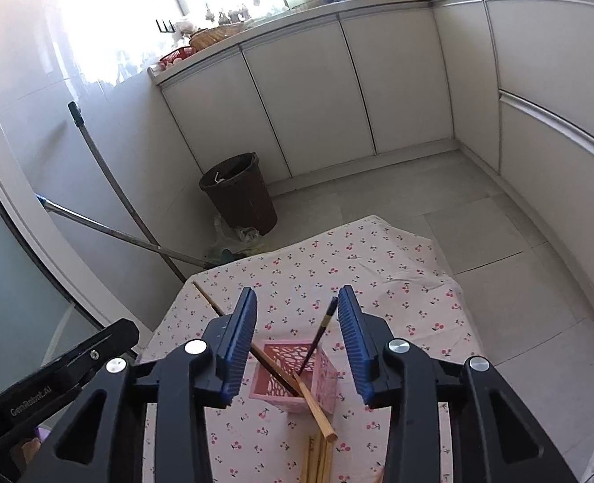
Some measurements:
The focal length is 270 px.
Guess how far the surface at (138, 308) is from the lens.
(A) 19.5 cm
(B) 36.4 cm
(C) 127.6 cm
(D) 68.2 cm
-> (D)
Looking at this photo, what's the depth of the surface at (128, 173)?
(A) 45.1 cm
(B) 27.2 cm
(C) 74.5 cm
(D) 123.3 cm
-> (C)
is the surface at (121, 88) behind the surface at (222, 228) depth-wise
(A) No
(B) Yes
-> (A)
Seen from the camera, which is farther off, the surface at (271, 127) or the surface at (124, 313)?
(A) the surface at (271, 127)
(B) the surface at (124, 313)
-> (A)
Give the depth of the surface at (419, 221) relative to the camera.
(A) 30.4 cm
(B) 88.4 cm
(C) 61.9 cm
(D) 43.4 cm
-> (B)
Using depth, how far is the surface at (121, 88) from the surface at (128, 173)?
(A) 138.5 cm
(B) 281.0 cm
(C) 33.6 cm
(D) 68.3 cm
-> (C)
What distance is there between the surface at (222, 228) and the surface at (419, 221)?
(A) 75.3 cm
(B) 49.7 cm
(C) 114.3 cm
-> (A)
